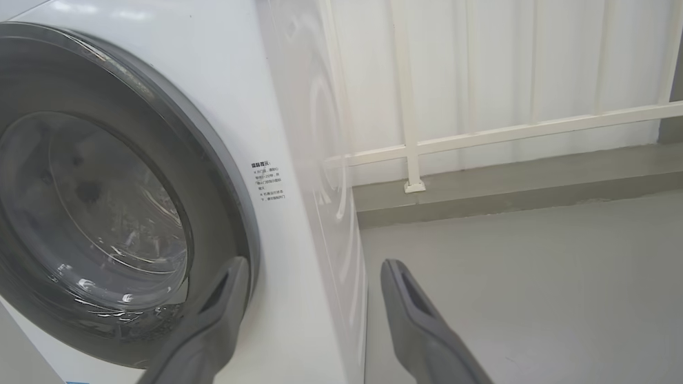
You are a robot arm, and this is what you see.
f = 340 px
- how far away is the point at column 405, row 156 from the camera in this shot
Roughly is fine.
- Maybe 119 centimetres.
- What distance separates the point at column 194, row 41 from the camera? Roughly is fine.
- Its depth is about 32 centimetres.
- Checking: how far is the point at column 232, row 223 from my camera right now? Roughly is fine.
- Looks like 36 centimetres.
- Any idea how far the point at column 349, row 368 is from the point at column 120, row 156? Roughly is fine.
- Around 44 centimetres, point to point.
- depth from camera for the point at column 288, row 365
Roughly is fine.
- It's roughly 47 centimetres from the lens.
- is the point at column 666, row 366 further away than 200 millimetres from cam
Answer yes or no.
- yes
